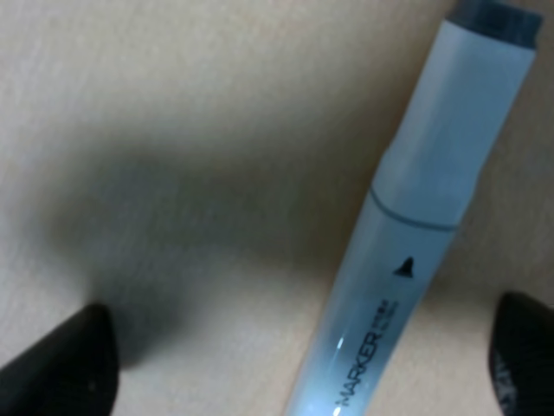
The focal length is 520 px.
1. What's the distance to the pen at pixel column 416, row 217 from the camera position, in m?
0.094 m
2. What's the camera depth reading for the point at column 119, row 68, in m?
0.092 m
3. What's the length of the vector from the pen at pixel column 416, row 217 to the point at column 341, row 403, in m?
0.047 m
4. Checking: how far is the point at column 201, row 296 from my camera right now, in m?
0.115 m
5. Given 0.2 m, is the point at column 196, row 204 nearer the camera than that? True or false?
true
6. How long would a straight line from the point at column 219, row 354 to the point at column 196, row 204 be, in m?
0.040 m
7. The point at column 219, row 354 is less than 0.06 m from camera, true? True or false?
false
